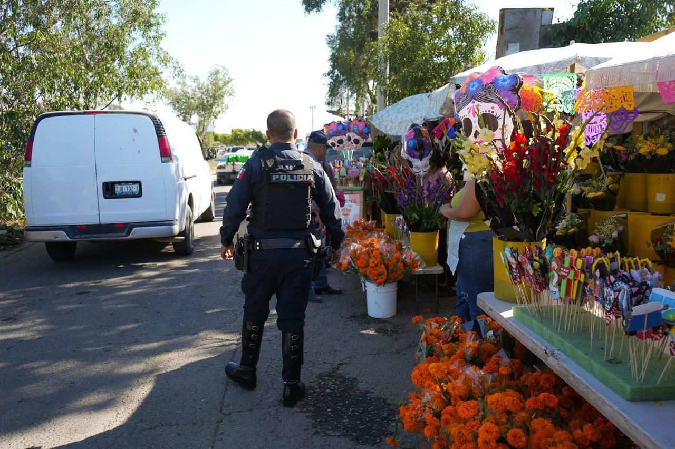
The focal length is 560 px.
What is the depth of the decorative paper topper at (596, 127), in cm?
447.7
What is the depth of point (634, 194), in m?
5.10
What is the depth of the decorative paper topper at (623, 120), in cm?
484.4
